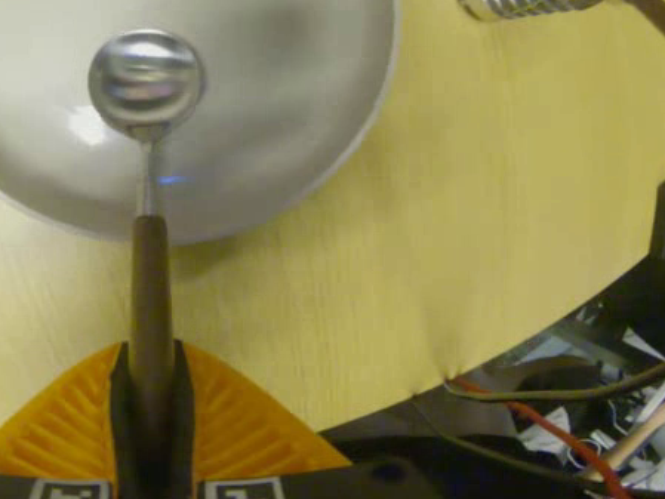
**i need the depth for the spot at x=148, y=95
(in cm)**
17.0 centimeters

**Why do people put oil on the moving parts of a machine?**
Oil reduces friction, so the parts move smoothly and wear out more slowly.

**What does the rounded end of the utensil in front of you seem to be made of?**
It seems to be made of shiny metal.

**Of the spot at x=427, y=270 and the spot at x=65, y=461, which has the smaller depth?**
The spot at x=65, y=461

**Of the spot at x=530, y=64 and the spot at x=142, y=104, which one is farther from the camera?**
The spot at x=530, y=64

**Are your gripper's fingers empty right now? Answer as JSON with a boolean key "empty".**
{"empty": false}

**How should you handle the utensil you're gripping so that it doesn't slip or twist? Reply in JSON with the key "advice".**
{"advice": "Keep a firm, steady grip on the handle and move slowly so the rounded end doesn't swing or knock into anything."}

